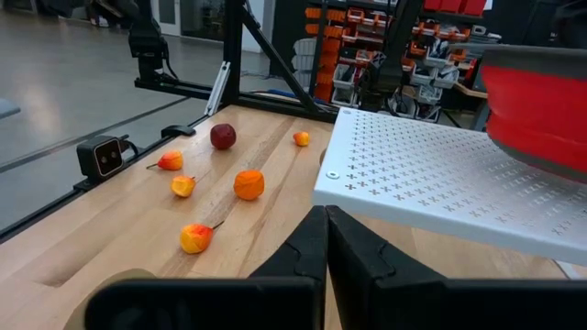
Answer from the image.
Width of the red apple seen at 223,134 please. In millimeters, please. 45 millimeters
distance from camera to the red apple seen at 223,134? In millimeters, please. 527 millimeters
